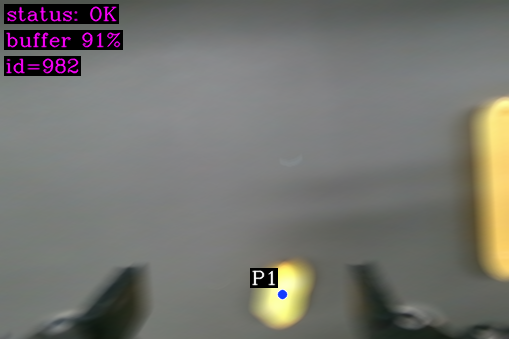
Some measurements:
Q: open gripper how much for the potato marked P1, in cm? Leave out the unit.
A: 6.2
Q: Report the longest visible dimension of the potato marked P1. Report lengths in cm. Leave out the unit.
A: 9.4
